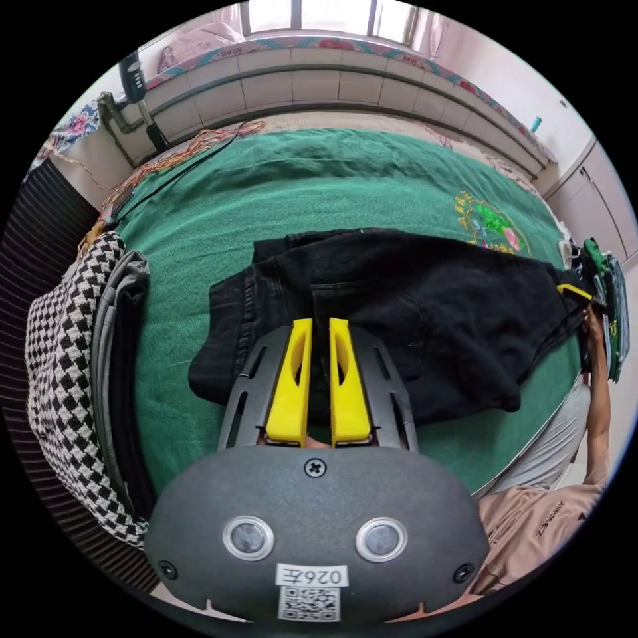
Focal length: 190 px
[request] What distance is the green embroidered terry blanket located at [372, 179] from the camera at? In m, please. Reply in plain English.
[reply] I'd estimate 0.299 m.
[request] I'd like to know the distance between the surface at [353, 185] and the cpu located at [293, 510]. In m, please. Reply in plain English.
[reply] I'd need a view that shows the cpu, and this one doesn't.
